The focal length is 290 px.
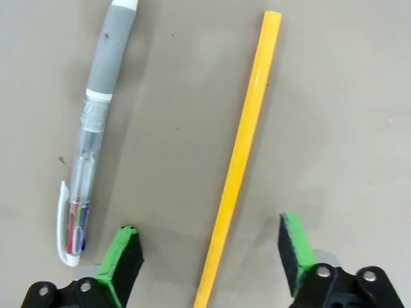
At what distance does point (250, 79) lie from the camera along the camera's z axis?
0.12 metres

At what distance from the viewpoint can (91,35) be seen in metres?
0.11

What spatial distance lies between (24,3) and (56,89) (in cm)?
4.3

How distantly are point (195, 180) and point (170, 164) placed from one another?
0.01 meters

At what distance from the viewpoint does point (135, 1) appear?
10.1 centimetres

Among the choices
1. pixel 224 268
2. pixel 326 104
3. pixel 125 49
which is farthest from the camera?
pixel 224 268

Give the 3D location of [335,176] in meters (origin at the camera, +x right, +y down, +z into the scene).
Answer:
(0.070, 0.012, 0.147)

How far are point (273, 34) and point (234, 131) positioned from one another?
0.05 metres

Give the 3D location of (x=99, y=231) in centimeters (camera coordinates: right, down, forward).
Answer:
(-5.4, 3.9, 13.8)

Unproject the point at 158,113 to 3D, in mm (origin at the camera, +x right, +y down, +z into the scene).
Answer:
(-20, -17, 123)

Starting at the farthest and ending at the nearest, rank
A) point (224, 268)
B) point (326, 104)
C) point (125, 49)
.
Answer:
point (224, 268), point (326, 104), point (125, 49)

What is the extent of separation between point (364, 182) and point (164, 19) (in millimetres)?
136

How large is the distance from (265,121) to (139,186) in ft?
0.22

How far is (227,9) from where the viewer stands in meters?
0.11

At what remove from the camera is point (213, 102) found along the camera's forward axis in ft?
0.41

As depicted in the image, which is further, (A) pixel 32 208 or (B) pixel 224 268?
(B) pixel 224 268

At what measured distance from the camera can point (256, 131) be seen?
132 mm

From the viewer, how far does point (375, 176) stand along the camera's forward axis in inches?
5.96

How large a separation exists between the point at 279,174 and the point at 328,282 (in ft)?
0.21

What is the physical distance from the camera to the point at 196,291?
0.525ft

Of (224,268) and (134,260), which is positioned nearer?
(134,260)

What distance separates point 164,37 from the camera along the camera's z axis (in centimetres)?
11.3

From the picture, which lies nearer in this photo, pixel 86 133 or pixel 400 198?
pixel 86 133
